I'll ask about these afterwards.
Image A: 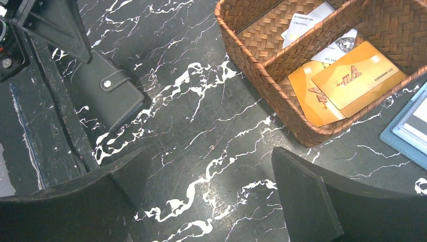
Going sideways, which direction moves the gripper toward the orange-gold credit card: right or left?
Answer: right
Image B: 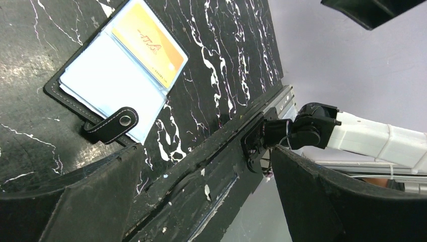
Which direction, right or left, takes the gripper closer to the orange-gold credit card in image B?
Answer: left
